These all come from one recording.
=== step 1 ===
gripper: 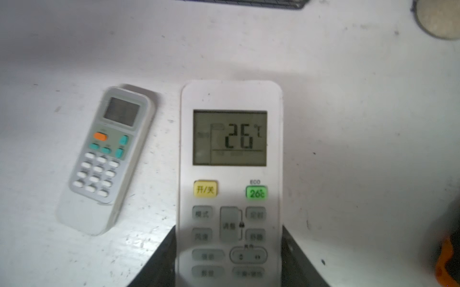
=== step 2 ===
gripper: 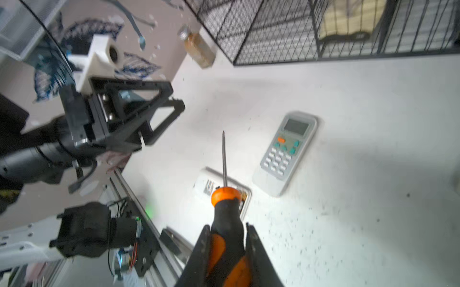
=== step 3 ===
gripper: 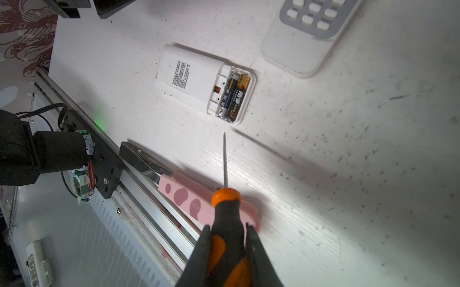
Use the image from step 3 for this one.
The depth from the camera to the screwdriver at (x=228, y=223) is 0.084 metres.
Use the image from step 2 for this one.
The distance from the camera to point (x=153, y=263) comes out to 0.347 metres.
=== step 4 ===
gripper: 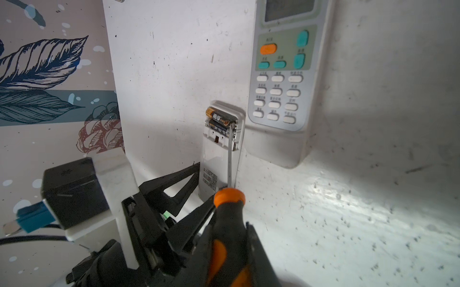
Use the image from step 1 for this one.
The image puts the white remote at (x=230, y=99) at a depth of 0.082 metres.
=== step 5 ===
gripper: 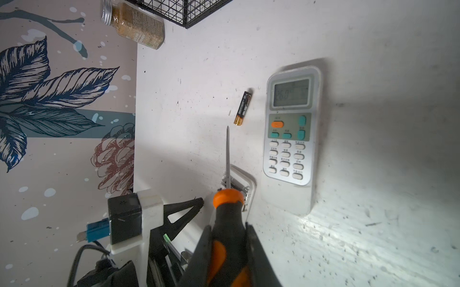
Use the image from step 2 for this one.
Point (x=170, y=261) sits 0.326 metres from the camera.
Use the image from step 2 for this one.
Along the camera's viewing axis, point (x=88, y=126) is 0.159 metres out.
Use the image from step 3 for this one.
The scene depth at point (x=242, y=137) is 0.173 metres.
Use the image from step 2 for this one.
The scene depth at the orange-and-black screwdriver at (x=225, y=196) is 0.098 metres.
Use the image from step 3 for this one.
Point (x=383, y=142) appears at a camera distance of 0.123 metres.
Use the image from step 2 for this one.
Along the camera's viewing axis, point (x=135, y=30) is 0.564 metres out.
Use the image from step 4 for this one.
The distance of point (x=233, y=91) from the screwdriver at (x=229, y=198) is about 0.112 metres.
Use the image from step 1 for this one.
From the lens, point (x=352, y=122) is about 0.164 metres away.
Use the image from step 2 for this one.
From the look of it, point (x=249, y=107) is 0.358 metres from the camera.
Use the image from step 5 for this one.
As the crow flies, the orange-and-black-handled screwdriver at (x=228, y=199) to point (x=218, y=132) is 0.167 metres.
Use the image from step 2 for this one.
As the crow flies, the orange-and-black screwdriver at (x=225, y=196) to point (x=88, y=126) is 0.157 metres.
